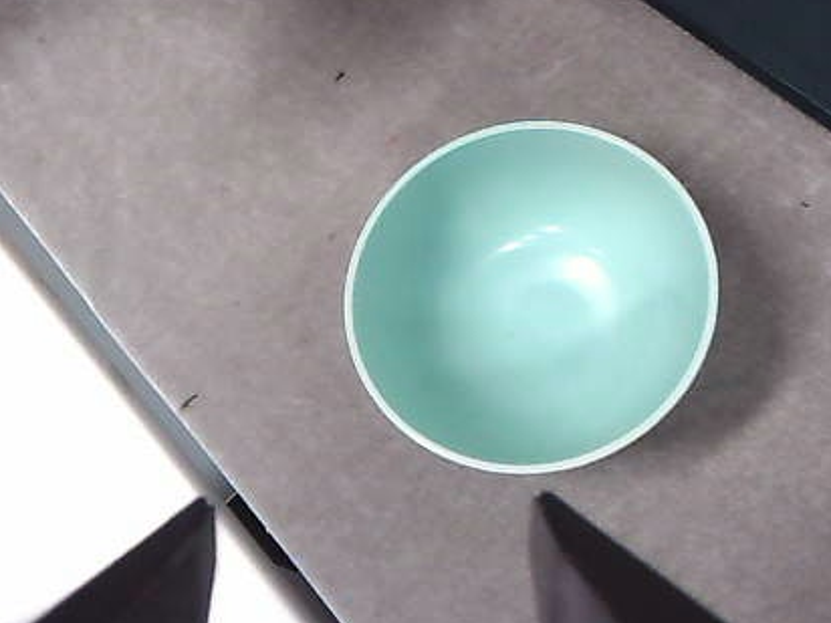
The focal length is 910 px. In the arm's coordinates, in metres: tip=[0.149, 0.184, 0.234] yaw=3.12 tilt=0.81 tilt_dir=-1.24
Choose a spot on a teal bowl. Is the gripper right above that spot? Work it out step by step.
Teal bowl: pixel (529, 289)
Going straight down, the gripper lands at: (575, 615)
Offset right in the image ≈ -0.008 m
Offset up in the image ≈ 0.118 m
Image right, in the arm's axes = (cos(yaw), sin(yaw)) = (cos(3.12), sin(3.12)) = (-1.000, 0.022)
Image up, in the arm's axes = (-sin(yaw), cos(yaw)) = (-0.022, -1.000)
Move = offset right · image right + offset up · image up = -0.008 · (-1.000, 0.022) + 0.118 · (-0.022, -1.000) = (0.005, -0.118) m
Target = tip + move = (0.149, 0.184) + (0.005, -0.118) = (0.154, 0.066) m
Length of the move = √(0.005² + (-0.118)²) = 0.118 m
Lined up (within 0.02 m)? 0.118 ≥ 0.02, so no
